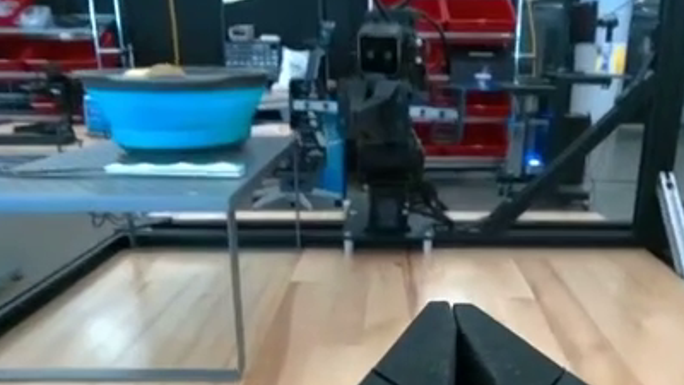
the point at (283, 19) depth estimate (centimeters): 437
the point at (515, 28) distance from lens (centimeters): 419
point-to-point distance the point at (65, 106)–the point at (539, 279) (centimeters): 236
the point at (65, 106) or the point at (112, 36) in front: point at (65, 106)
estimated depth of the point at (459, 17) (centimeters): 424
